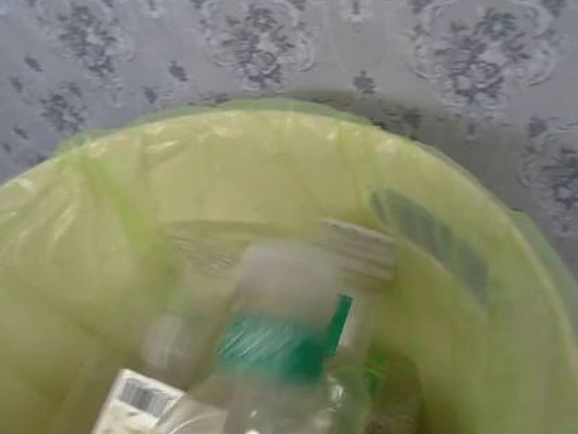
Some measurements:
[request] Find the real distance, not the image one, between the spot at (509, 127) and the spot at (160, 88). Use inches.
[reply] 8.2 inches
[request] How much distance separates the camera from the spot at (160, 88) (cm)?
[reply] 35.6 centimetres
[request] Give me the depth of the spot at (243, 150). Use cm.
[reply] 26.2 centimetres
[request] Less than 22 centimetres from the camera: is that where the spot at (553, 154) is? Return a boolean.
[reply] False
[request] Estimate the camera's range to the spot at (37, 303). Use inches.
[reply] 10.7 inches
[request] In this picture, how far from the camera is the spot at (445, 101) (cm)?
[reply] 28.8 centimetres
